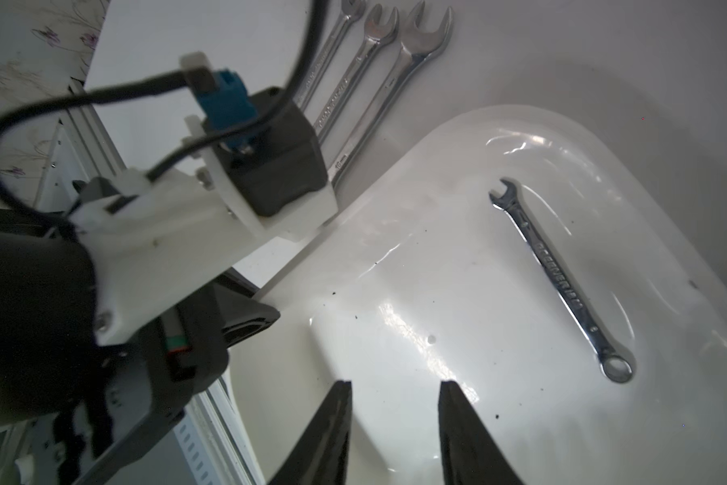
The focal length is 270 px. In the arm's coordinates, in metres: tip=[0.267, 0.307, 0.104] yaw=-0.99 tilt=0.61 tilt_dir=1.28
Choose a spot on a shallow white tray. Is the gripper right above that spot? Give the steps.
Shallow white tray: at (420, 294)
Spot straight below the gripper: (446, 321)
Offset right in the image ≈ -0.018 m
Offset up in the image ≈ 0.015 m
Image right, in the arm's axes = (cos(yaw), sin(yaw)) = (cos(-0.99), sin(-0.99)) = (0.549, -0.836)
Image up, in the arm's axes = (-sin(yaw), cos(yaw)) = (0.836, 0.549)
Move = offset right · image right + offset up · image up = -0.018 · (0.549, -0.836) + 0.015 · (0.836, 0.549) = (0.003, 0.023) m
New position = tip + move = (0.267, 0.307) + (0.003, 0.023) = (0.270, 0.330) m
Distance to move = √(0.003² + 0.023²) = 0.023 m
Lined up (within 0.02 m)? 0.023 ≥ 0.02, so no
